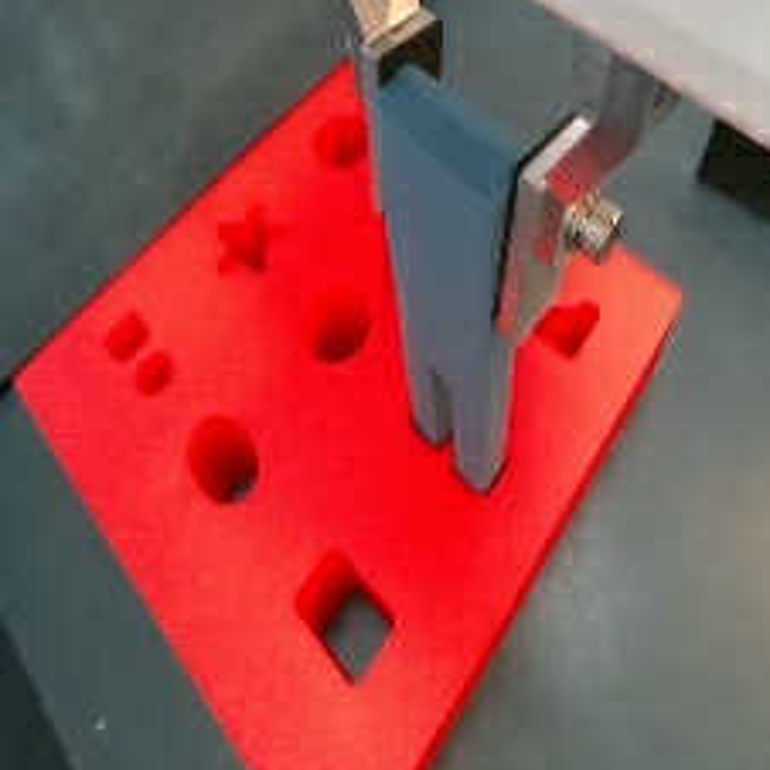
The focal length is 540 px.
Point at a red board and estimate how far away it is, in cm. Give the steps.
Pixel: (253, 349)
Edge pixels: (103, 294), (533, 576)
Span in pixels = sqrt((533 - 103)^2 + (576 - 294)^2) = 514 px
True span ≈ 23.5 cm
Depth = focal length * true span / span in pixels = 540 * 23.5 / 514 = 24.7 cm
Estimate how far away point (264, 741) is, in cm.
18.5
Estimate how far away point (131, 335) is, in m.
0.272
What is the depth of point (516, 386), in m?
0.237
